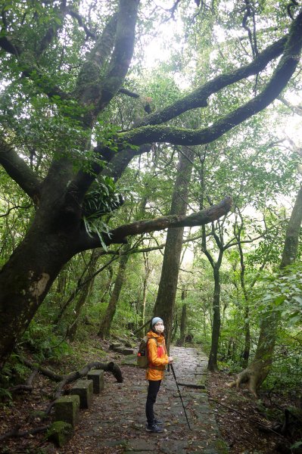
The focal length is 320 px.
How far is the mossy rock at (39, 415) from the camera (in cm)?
469.9
